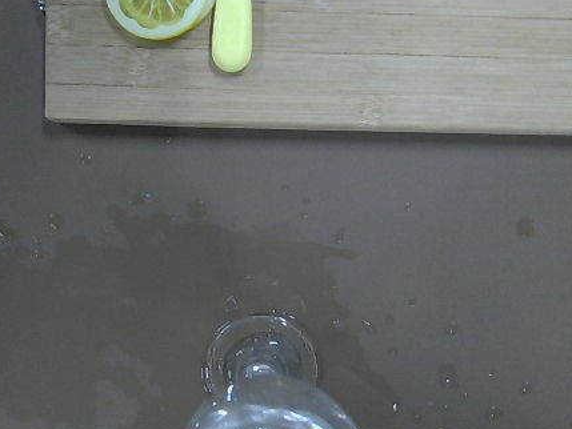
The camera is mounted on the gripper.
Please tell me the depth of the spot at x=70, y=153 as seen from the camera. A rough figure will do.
The camera is 362 mm from the spot at x=70, y=153.
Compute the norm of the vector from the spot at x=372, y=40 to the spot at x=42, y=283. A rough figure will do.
I get 242 mm.
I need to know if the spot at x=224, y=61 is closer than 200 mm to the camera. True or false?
false
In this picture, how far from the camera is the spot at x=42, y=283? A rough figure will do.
Roughly 364 mm from the viewpoint.
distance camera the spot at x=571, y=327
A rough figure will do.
The camera is 383 mm from the spot at x=571, y=327.
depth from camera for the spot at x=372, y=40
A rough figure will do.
Somewhere near 355 mm.
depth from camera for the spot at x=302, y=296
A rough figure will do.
I'd say 374 mm.
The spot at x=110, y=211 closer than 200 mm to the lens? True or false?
false
